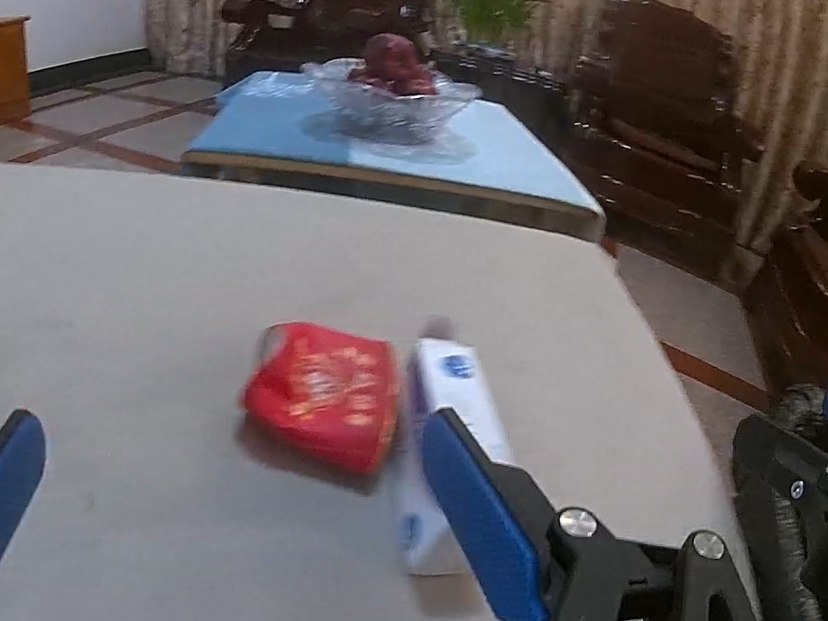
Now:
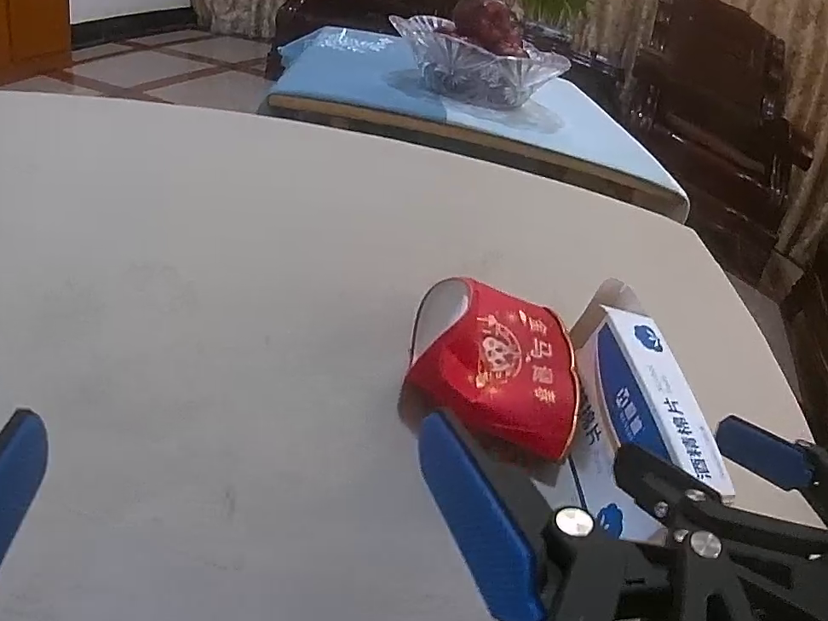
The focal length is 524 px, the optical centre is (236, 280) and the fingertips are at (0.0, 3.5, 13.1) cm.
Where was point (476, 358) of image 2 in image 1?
[290, 391]
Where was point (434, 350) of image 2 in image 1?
[252, 385]
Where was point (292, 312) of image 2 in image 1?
[159, 356]
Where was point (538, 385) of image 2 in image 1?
[354, 411]
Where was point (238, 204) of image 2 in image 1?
[130, 264]
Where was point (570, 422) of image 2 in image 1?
[378, 443]
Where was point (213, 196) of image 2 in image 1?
[110, 259]
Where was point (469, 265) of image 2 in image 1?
[331, 305]
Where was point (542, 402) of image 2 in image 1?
[353, 426]
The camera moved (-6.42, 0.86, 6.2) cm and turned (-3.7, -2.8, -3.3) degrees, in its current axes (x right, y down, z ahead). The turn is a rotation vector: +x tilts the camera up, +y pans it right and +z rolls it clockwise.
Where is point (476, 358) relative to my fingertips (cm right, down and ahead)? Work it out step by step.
In image 1: (290, 391)
Lens distortion: too large to triangulate
Estimated depth ~ 20.7 cm
Right of the camera ~ 10.3 cm
Down from the camera ~ 3.4 cm
From the fingertips = (right, down, depth) - fingertips = (10.3, 3.4, 20.7) - (0.0, 3.5, 13.1) = (10.3, -0.1, 7.6) cm
Between the fingers? no
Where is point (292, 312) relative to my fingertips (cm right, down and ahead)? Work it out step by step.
In image 1: (159, 356)
Lens distortion: small
Corrected for the turn = (159, 356) rotated by (3.7, 2.8, 3.3) degrees = (182, 318)
Disparity in x = 182 - 292 = -110 px
Pixels from centre = 182 - 236 = -54 px
Depth = (focal length * move right - pixels from centre * move ahead) / disparity = (524 * (-6.42) - (-54) * 6.2) / (-110) = (-3364.08 - (-334.8)) / (-110) = -3029.28 / (-110) = 27.5 cm
Right of the camera = (x - centre x) * depth / focal length = (292 - 236) * 27.5 / 524 = 2.9 cm
Down from the camera = (y - centre y) * depth / focal length = (312 - 280) * 27.5 / 524 = 1.7 cm
From the fingertips = (right, down, depth) - fingertips = (2.9, 1.7, 27.5) - (0.0, 3.5, 13.1) = (2.9, -1.8, 14.4) cm
Between the fingers? no
